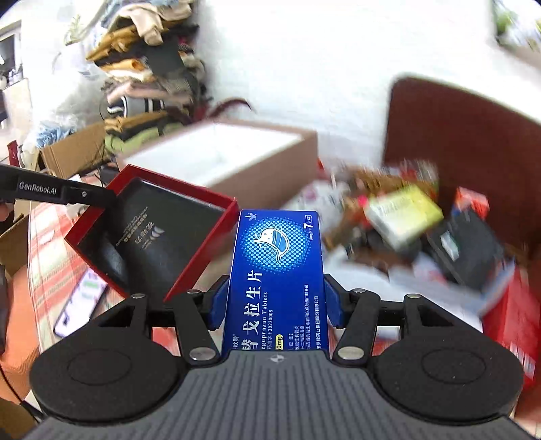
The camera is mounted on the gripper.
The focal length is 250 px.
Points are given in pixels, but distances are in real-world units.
<question>Based on this photo, what's the distance between the spot at 253,286 and the spot at 195,108?</question>
<answer>approx. 56.8 cm</answer>
<question>In this picture, how far from the camera is the spot at 239,53?</question>
<answer>approx. 49.8 cm</answer>
<question>From where the camera stands, is the spot at 281,307 or the spot at 237,33 closer?</question>
<answer>the spot at 281,307</answer>
<question>Is the distance from the camera to the spot at 251,170 greater than the distance to the spot at 195,108?</question>
<answer>no</answer>
